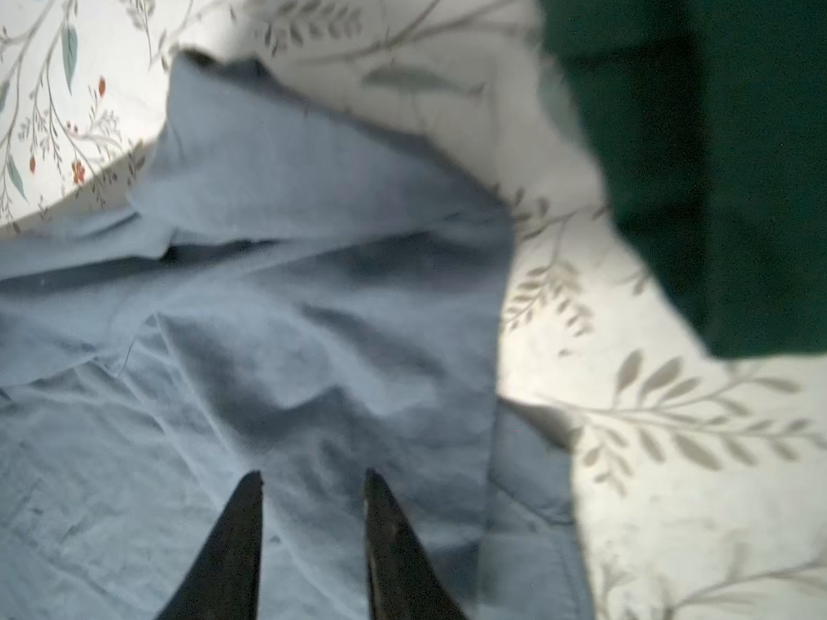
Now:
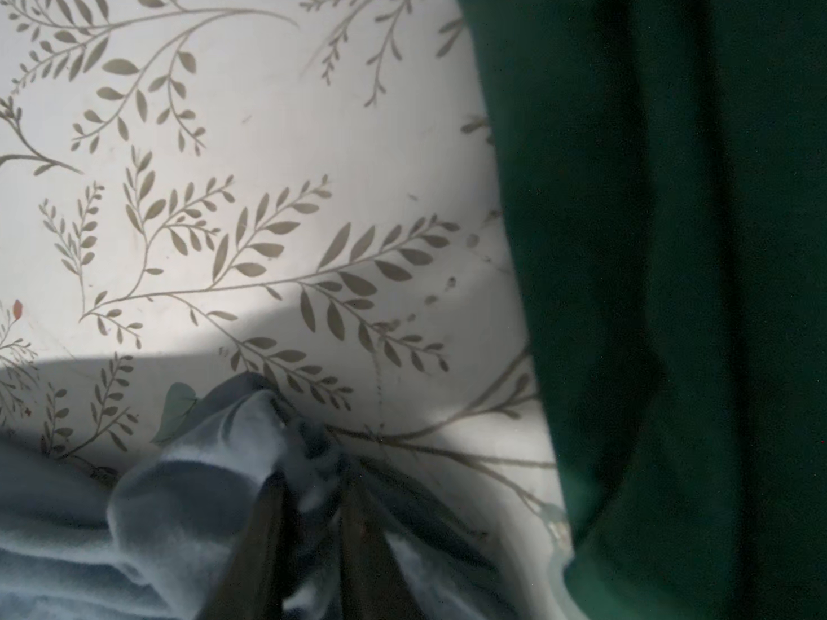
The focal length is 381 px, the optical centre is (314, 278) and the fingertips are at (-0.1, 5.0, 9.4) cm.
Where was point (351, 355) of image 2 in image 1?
out of view
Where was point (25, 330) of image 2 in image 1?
[109, 102]
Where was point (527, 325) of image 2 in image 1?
out of view
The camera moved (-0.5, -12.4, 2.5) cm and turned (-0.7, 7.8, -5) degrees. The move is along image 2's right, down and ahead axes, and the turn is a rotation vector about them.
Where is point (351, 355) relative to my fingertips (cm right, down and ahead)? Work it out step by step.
In image 1: out of view, so can't triangulate
Estimated depth ≈ 11.3 cm
Right of the camera ≈ 1.1 cm
Down from the camera ≈ 2.1 cm
From the fingertips = (right, down, depth) - fingertips = (1.1, 2.1, 11.3) - (-0.1, 5.0, 9.4) = (1.2, -2.9, 1.9) cm
Between the fingers? no
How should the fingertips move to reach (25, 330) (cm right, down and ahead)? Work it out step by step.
In image 1: (109, 102)
Lens distortion: small
Without the rotation = (109, 102) rotated by (0.7, -7.8, 5) degrees = (53, 59)
Parallax in y = 59 - 330 = -271 px
Pixels from centre = 59 - 278 = -219 px
Depth = (focal length × move down - pixels from centre × move ahead) / parallax = (381 × (-12.4) - (-219) × 2.5) / (-271) = (-4724.4 - (-547.5)) / (-271) = -4176.9 / (-271) = 15.4 cm
Right of the camera = (x - centre x) × depth / focal length = (25 - 314) × 15.4 / 381 = -11.7 cm
Down from the camera = (y - centre y) × depth / focal length = (330 - 278) × 15.4 / 381 = 2.1 cm
From the fingertips = (right, down, depth) - fingertips = (-11.7, 2.1, 15.4) - (-0.1, 5.0, 9.4) = (-11.6, -2.9, 6.0) cm
Between the fingers? no
